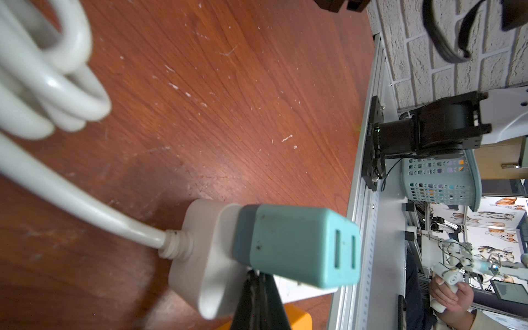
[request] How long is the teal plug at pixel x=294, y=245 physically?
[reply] 6 cm
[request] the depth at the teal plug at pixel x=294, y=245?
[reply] 7 cm
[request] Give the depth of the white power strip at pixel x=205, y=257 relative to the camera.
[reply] 8 cm
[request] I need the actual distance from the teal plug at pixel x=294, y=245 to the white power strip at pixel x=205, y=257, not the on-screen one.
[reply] 4 cm
